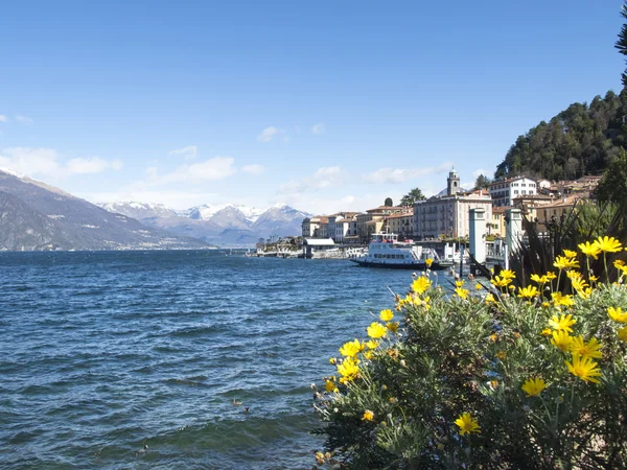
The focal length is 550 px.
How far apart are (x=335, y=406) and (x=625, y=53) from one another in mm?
5553

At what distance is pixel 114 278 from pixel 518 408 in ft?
218

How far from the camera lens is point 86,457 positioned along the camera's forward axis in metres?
9.23

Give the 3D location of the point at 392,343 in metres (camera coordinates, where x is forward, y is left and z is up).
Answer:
(4.73, -0.68, -0.93)

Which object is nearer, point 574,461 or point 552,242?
point 574,461

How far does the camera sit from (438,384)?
370cm

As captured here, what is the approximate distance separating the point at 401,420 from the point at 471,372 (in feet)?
2.00

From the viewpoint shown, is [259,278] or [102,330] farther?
[259,278]

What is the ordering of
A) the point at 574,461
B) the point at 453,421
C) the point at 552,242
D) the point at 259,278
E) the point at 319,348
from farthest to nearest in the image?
1. the point at 259,278
2. the point at 319,348
3. the point at 552,242
4. the point at 453,421
5. the point at 574,461

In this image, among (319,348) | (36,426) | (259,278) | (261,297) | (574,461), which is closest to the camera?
(574,461)

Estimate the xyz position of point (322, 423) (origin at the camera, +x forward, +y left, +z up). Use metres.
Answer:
(10.41, -0.17, -3.59)

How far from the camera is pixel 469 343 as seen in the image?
3715mm

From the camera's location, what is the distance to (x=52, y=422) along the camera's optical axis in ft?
36.6

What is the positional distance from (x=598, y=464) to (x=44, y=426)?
10.8 metres

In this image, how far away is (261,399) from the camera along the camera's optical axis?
12.3 m

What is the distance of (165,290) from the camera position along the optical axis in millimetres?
46062

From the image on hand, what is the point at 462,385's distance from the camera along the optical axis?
3863 mm

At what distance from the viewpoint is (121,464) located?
894 cm

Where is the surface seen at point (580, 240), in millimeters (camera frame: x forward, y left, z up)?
(7391, -3602, -78)

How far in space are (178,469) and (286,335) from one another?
12.2m

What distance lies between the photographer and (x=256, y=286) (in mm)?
48969

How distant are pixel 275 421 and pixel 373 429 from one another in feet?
24.5

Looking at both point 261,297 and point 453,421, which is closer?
point 453,421
